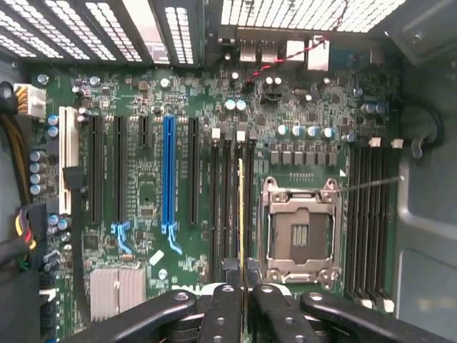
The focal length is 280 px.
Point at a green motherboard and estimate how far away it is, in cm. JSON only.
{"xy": [166, 135], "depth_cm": 23.2}
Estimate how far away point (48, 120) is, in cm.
22.6
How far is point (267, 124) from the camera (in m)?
0.247
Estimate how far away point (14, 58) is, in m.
0.216
